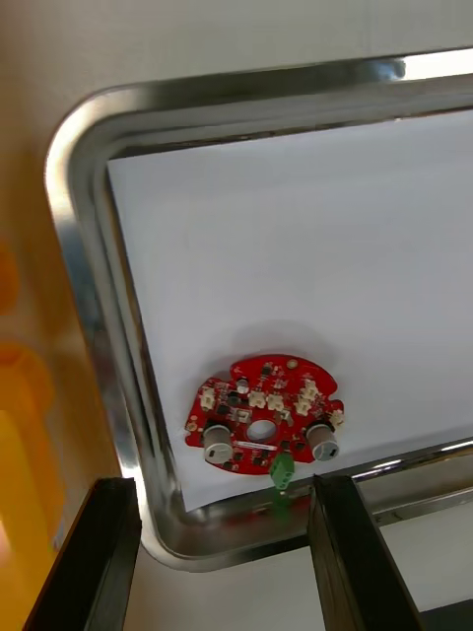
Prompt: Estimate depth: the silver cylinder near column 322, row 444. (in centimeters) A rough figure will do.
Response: 22 centimeters

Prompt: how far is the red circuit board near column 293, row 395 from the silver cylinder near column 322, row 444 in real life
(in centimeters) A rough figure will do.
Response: 3 centimeters

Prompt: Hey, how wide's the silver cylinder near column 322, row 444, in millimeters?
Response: 17 millimeters

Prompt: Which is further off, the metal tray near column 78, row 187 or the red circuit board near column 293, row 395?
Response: The red circuit board

